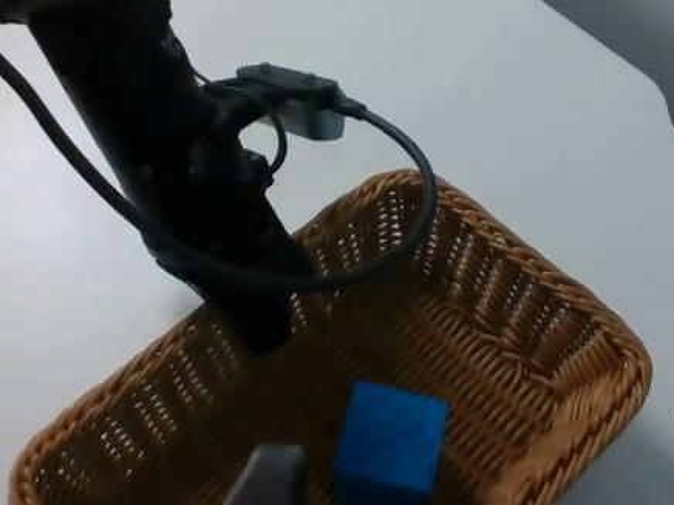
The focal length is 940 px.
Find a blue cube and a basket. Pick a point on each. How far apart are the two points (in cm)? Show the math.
Blue cube: pixel (391, 451), depth ~ 46.2 cm
Basket: pixel (548, 298), depth ~ 52.4 cm
Gap in the image plane ~ 11.6 cm
Depth gap = 52.4 - 46.2 = 6.2 cm
Distance = sqrt(gap in the image plane**2 + depth gap**2) = sqrt(11.6**2 + 6.2**2) = 13.2 cm
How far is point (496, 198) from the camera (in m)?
0.631
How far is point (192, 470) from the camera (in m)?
0.507
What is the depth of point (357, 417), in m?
0.471
